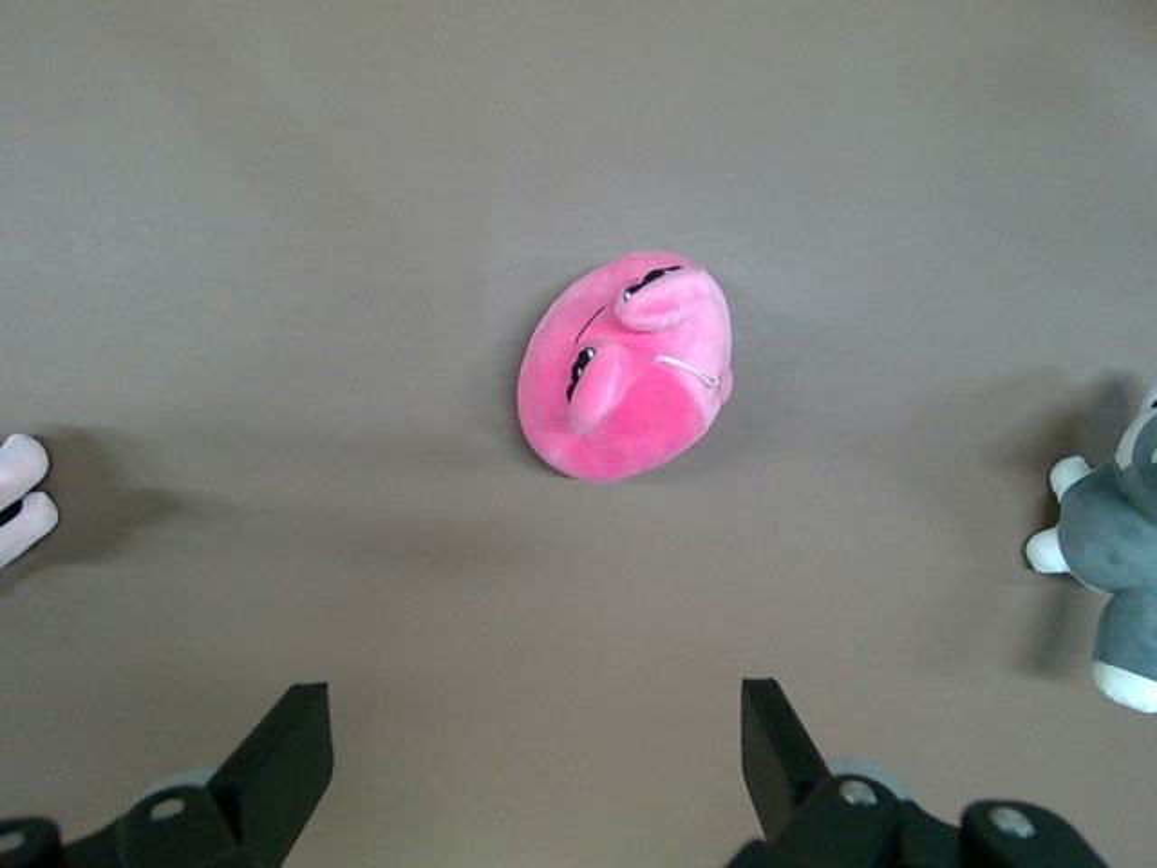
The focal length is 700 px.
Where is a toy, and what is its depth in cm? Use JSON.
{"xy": [628, 367], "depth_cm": 45.8}
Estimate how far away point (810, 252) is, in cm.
60.8
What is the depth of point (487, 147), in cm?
58.6
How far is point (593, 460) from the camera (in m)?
0.532
